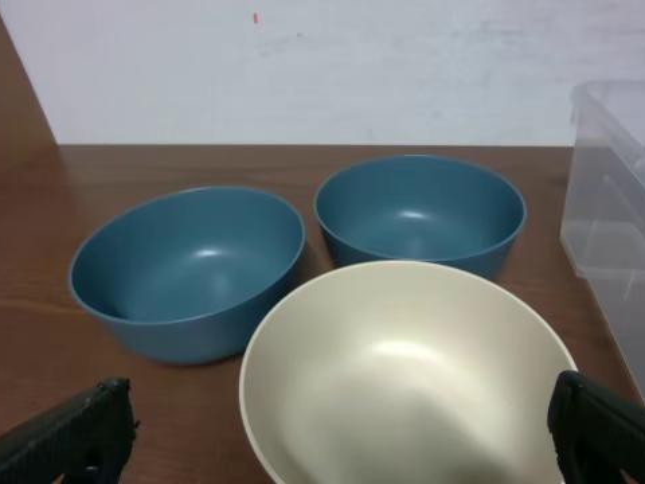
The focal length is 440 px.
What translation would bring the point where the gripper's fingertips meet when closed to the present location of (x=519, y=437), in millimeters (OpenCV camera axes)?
(108, 75, 143)

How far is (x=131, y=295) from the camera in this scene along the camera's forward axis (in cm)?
36.5

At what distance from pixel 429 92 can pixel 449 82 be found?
0.027m

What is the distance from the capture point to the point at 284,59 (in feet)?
1.834

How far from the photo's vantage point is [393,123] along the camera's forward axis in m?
0.586

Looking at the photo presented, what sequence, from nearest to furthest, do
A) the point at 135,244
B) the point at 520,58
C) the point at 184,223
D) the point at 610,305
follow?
the point at 610,305 < the point at 135,244 < the point at 184,223 < the point at 520,58

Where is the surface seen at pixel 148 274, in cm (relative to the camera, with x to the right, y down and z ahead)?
(-15.1, 2.9, 38.2)

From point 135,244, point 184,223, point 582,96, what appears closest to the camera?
point 582,96

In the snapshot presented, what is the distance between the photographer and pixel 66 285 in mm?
397

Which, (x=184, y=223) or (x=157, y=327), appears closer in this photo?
(x=157, y=327)

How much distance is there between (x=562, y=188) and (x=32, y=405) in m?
0.522

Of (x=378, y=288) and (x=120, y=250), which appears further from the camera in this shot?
(x=120, y=250)

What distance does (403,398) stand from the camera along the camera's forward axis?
27.5 centimetres

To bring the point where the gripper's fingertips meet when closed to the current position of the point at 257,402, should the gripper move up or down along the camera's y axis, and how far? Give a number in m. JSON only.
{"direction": "down", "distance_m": 0.051}

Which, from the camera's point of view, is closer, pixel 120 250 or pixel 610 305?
pixel 610 305

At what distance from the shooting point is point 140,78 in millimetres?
606

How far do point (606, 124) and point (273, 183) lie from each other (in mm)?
353

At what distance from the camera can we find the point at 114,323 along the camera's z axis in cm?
26.2

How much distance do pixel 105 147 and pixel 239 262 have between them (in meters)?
0.407

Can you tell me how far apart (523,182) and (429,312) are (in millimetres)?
283

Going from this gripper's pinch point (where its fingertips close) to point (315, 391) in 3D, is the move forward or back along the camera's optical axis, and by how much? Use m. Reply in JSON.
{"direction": "forward", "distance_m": 0.183}

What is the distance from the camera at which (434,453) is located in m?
0.244

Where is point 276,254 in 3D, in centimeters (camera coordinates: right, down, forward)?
(-4.0, 1.1, 38.3)

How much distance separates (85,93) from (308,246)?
0.447m

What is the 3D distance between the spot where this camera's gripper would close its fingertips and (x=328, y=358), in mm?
201

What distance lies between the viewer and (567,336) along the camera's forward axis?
307 millimetres

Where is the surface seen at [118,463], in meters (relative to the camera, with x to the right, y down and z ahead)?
(-0.042, 0.046, 0.091)
